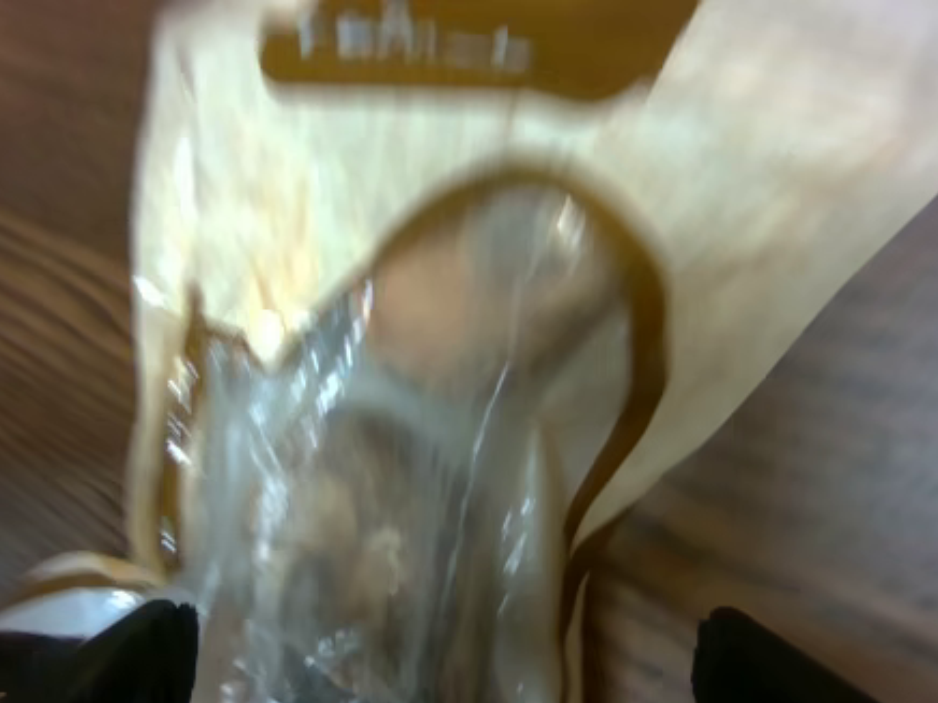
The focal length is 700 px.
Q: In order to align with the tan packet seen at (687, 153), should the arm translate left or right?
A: Right.
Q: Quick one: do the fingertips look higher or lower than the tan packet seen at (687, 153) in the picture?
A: Lower.
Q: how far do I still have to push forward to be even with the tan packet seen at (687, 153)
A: 29 millimeters.
